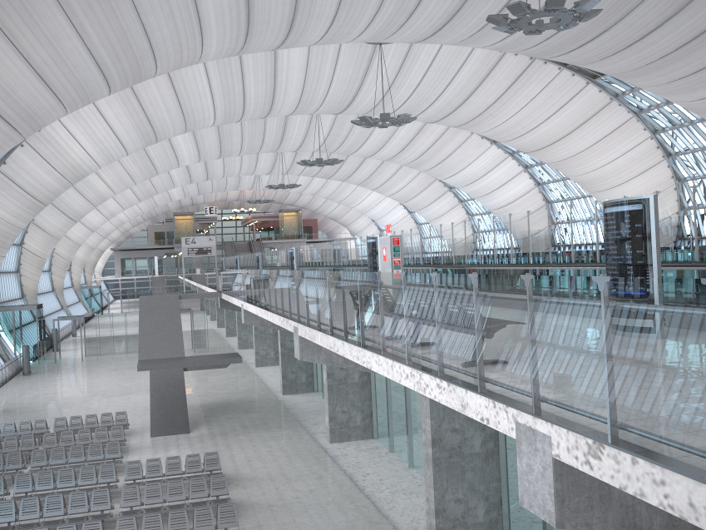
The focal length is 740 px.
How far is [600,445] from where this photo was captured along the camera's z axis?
4.76 m

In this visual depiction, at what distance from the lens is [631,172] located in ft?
180

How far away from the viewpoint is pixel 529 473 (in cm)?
571

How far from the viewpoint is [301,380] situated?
3530 cm

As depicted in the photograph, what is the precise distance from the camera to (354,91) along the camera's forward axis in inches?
1945

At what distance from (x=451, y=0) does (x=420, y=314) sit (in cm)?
2718

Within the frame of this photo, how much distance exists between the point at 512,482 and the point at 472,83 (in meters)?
37.9

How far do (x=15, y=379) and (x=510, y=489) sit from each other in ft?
120

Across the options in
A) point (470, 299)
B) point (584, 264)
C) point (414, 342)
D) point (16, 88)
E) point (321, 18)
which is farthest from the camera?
point (321, 18)

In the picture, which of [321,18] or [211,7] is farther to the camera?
[321,18]

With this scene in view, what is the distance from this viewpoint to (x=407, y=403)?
22.0 m

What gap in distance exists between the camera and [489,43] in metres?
37.8

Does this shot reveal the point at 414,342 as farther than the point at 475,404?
Yes

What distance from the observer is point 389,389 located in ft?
78.3

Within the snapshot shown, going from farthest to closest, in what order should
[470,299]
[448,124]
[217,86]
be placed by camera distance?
[448,124], [217,86], [470,299]

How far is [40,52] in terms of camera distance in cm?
2631

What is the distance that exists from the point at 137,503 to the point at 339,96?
3635 cm

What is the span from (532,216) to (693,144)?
3800 cm

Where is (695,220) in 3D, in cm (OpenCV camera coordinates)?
(583, -75, 1258)

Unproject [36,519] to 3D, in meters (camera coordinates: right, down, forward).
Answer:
(-8.04, 6.45, 18.76)

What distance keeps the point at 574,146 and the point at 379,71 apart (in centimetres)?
1667

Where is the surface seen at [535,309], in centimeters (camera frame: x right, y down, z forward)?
(135, 32, 544)

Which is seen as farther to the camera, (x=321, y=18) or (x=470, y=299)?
(x=321, y=18)
